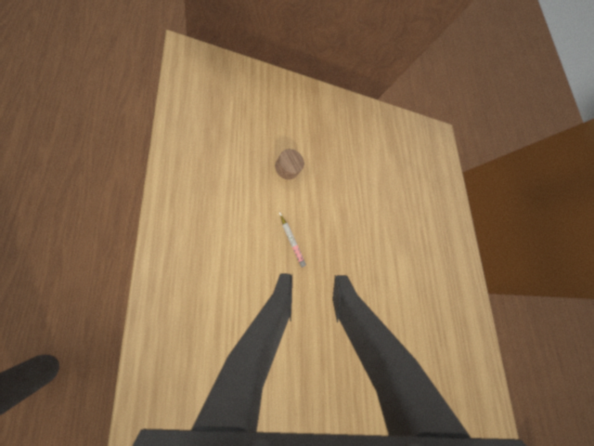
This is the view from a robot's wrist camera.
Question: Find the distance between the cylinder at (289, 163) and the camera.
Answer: approximately 0.356 metres

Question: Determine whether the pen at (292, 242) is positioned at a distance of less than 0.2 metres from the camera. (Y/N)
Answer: N

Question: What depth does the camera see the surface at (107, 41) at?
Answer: approximately 0.945 metres

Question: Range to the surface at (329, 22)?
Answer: approximately 0.631 metres

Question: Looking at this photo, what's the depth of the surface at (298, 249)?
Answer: approximately 0.349 metres

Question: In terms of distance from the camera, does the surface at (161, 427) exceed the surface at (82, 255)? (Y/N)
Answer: N

